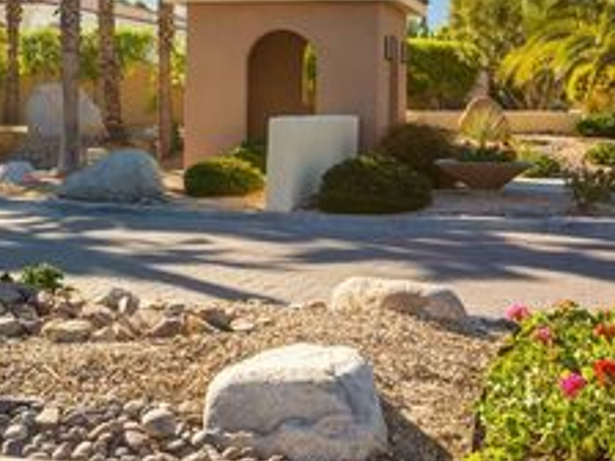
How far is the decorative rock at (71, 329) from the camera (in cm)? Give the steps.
Opposite edges: (41, 332), (93, 329)
Physical span ≈ 28.5 cm
Apparent span = √((93 - 41)² + (332 - 329)²) = 52 px
Focal length ≈ 1270 px
Distance from the camera = focal length · physical span / apparent span = 1270 · 28.5 / 52 = 696.1 cm
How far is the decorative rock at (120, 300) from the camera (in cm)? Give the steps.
Opposite edges: (101, 292), (137, 310)
Physical span ≈ 25.7 cm
Apparent span = √((137 - 101)² + (310 - 292)²) = 40 px
Distance from the camera = focal length · physical span / apparent span = 1270 · 25.7 / 40 = 816.0 cm
